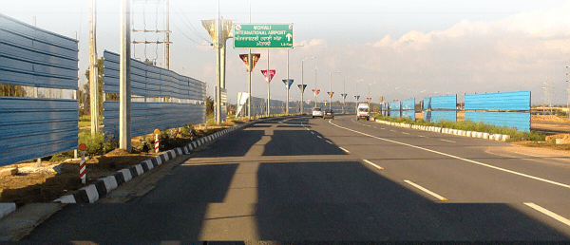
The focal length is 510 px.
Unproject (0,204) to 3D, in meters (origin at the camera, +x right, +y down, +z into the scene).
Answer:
(-4.32, 1.25, 7.80)

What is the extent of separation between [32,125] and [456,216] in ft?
31.9

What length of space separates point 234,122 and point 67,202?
126 ft

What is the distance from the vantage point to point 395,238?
6.22 m

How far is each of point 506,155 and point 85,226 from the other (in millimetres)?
16050

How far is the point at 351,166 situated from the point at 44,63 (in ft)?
27.8

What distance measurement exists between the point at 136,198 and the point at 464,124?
3138 centimetres

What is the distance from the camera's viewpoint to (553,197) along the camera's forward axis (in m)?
9.19

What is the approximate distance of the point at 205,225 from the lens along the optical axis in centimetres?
702

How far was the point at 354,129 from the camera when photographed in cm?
4081

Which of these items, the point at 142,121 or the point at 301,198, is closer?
the point at 301,198

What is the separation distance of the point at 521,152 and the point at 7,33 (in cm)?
1816

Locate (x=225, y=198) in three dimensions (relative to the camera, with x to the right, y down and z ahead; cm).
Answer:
(-106, 137, 917)

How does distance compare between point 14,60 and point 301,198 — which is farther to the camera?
point 14,60

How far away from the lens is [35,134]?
12.3m

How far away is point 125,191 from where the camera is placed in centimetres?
1027

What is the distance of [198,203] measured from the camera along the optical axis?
8.70 m

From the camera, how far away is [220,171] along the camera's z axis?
44.4 ft

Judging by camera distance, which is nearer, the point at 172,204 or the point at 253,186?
the point at 172,204

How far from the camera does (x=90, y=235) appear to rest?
6.55 m

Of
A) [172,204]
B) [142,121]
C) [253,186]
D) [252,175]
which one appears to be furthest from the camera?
[142,121]

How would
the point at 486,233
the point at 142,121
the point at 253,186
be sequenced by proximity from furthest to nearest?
the point at 142,121 → the point at 253,186 → the point at 486,233

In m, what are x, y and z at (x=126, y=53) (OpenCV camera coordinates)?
(-5.03, -2.19, 16.33)
